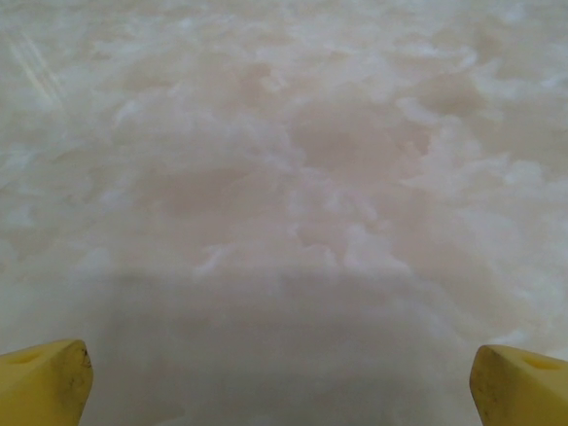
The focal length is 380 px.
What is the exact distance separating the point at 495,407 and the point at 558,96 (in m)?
0.200

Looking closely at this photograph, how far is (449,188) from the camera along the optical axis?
18.0 centimetres

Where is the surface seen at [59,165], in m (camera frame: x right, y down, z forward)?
(-0.111, -0.023, 0.187)

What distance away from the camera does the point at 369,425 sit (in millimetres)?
125

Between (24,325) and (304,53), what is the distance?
203 mm

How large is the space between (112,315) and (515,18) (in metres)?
0.300

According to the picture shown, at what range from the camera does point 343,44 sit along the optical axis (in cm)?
24.2

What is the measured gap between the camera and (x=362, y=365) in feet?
0.447

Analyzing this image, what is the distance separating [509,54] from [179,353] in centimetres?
25.0

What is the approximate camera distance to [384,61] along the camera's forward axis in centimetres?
23.2

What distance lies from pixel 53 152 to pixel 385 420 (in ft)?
0.636

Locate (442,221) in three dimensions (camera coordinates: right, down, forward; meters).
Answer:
(0.070, 0.004, 0.170)

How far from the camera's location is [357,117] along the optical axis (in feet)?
0.676

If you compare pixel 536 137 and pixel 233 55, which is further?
pixel 233 55

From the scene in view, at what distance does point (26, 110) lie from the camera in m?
0.209

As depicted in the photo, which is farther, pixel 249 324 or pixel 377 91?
pixel 377 91

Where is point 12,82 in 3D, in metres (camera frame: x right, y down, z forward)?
(-0.161, -0.077, 0.223)

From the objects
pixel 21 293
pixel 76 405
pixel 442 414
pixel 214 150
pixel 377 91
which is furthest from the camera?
pixel 377 91

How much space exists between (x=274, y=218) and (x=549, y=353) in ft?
0.383

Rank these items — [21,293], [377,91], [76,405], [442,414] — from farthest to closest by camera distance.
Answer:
1. [377,91]
2. [21,293]
3. [442,414]
4. [76,405]

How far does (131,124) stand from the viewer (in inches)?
7.98

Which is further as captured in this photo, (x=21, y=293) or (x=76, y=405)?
(x=21, y=293)

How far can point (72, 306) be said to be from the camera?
14.8 cm
